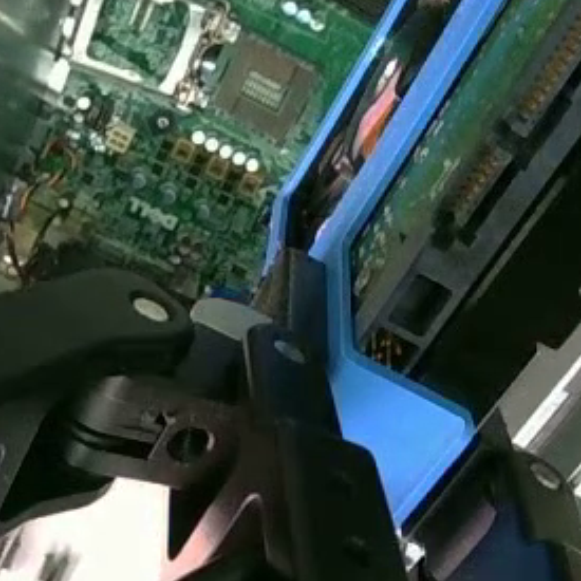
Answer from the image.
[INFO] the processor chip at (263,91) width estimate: 1.6 in
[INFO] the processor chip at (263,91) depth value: 15.8 in
